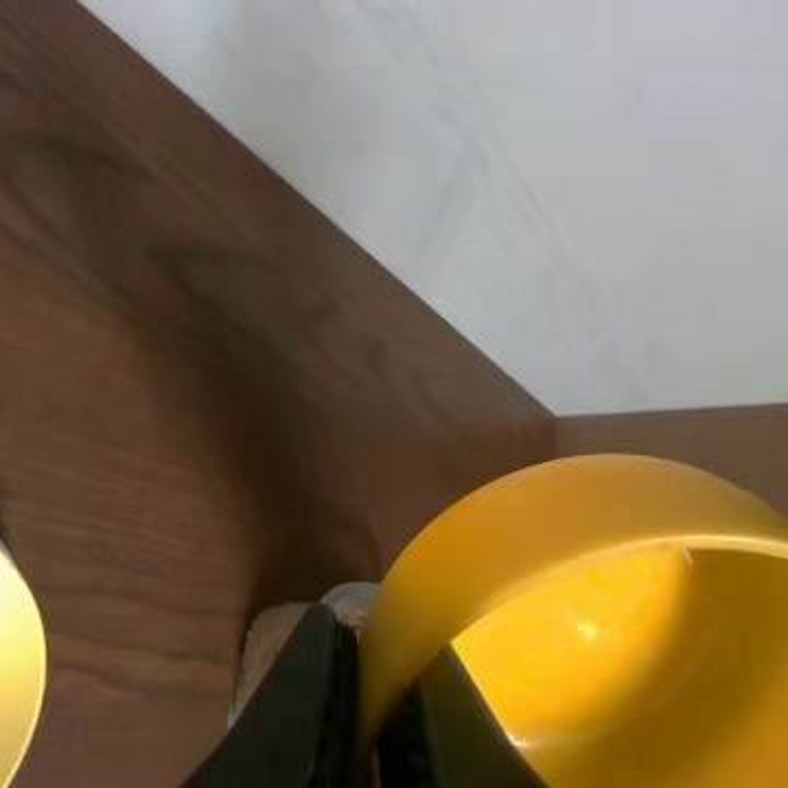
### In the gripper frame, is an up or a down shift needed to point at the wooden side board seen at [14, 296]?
down

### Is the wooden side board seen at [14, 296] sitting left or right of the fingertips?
left

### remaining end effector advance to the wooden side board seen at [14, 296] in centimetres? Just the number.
25.1

